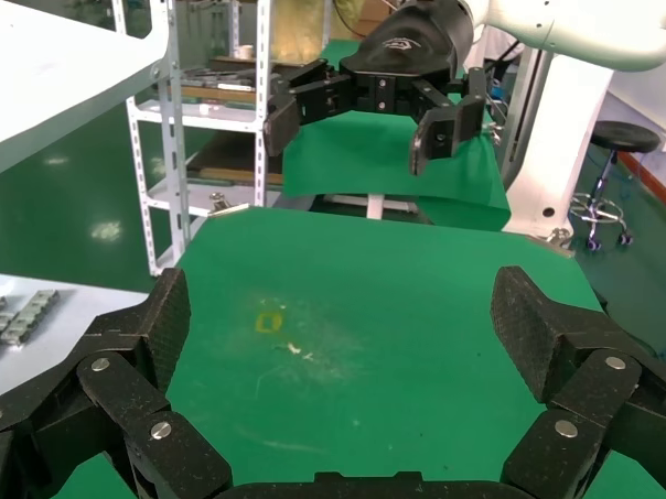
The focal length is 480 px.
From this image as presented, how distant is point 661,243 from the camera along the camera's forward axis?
3166 mm

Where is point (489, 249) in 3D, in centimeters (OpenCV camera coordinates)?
(26.5, 0.0, 83.7)

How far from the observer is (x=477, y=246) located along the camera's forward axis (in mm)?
843

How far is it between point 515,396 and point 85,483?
468 millimetres

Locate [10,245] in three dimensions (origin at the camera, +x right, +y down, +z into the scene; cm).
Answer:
(-164.0, -2.2, 233.2)

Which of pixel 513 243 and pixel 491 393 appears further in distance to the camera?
pixel 513 243

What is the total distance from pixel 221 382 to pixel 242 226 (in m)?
0.35

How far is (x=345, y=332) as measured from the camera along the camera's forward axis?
0.64 metres

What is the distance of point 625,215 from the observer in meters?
3.48

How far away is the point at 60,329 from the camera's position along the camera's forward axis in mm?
780

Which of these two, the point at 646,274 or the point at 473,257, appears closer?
the point at 473,257

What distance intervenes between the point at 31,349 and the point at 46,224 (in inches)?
82.19

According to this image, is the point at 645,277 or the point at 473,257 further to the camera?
the point at 645,277

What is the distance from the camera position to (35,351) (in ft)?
2.42

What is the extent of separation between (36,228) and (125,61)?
7.716 ft

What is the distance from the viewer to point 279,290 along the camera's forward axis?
2.284 ft

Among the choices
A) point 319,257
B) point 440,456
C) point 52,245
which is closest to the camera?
point 440,456

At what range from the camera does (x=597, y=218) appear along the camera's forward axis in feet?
11.06

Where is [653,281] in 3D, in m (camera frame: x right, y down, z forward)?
(1.811, 0.182, 2.808)

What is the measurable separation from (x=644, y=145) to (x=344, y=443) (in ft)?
10.14

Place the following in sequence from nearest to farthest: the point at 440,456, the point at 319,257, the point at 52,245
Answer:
1. the point at 440,456
2. the point at 319,257
3. the point at 52,245

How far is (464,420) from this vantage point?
21.11 inches

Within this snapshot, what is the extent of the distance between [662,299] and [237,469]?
288.6cm
